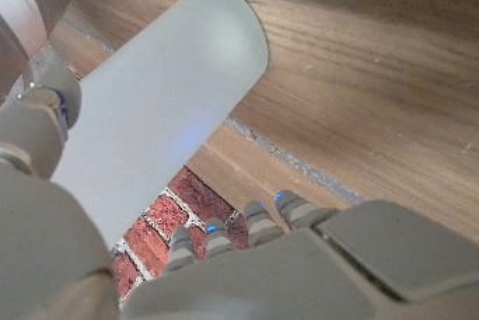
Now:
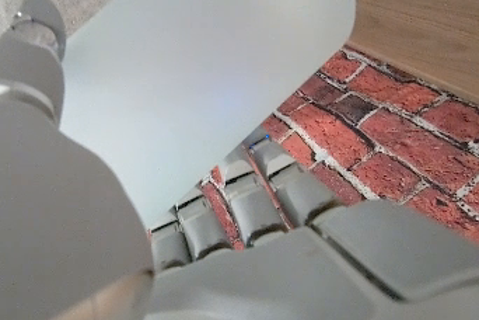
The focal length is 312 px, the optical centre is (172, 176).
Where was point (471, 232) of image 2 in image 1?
[147, 236]
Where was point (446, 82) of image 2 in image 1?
hidden
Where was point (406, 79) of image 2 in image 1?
hidden
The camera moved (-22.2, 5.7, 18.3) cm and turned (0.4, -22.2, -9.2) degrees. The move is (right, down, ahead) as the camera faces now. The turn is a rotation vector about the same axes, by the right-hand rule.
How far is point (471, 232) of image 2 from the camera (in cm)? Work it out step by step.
Same point in image 1: (147, 236)
Lens distortion: small, but non-square pixels can throw off triangulation
Estimated depth ≈ 40.9 cm
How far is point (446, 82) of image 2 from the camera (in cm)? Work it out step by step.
Same point in image 1: hidden, so can't triangulate
Estimated depth ≈ 51.1 cm
